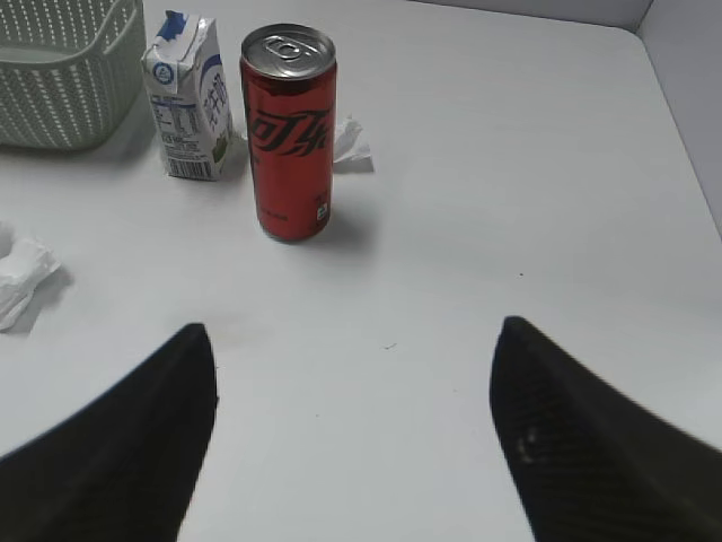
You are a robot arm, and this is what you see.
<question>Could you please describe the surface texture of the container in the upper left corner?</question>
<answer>It has a grey-green surface covered in a grid of small holes, like a woven mesh.</answer>
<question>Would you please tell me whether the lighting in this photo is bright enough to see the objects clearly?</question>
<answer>Yes, the scene is evenly and brightly lit, so the objects are easy to see.</answer>
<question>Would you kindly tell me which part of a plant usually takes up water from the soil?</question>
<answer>The roots</answer>
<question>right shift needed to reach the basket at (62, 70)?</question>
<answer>No.</answer>
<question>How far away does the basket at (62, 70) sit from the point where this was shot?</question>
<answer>About 368 millimeters.</answer>
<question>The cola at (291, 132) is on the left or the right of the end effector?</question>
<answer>Left.</answer>
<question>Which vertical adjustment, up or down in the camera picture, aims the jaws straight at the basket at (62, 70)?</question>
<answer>Up.</answer>
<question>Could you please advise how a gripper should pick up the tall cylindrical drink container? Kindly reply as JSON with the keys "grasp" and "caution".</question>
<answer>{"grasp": "Close the fingers gently around the middle of its side, keeping it upright", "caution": "Avoid squeezing hard, as the thin wall could dent"}</answer>
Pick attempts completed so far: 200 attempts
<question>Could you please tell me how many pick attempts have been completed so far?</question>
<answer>200 attempts</answer>
